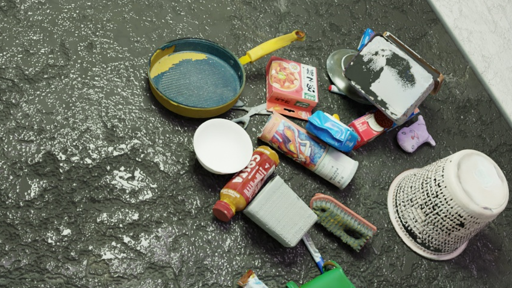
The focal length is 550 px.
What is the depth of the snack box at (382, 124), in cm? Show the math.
Endpoints: (353, 147), (419, 110)
True size ≈ 18.0 cm
Apparent size = sqrt((419 - 353)^2 + (147 - 110)^2) = 76 px
Distance = focal length * true size / apparent size = 550 * 18.0 / 76 = 130.3 cm
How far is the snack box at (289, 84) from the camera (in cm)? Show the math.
Endpoints: (292, 60), (292, 117)
True size ≈ 12.8 cm
Apparent size = 117 - 60 = 57 px
Distance = focal length * true size / apparent size = 550 * 12.8 / 57 = 123.5 cm
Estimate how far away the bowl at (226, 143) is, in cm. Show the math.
Endpoints: (193, 147), (253, 147)
True size ≈ 11.9 cm
Apparent size = 253 - 193 = 60 px
Distance = focal length * true size / apparent size = 550 * 11.9 / 60 = 109.1 cm
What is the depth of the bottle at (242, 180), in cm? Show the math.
Endpoints: (273, 150), (217, 218)
True size ≈ 17.4 cm
Apparent size = sqrt((273 - 217)^2 + (218 - 150)^2) = 88 px
Distance = focal length * true size / apparent size = 550 * 17.4 / 88 = 108.8 cm
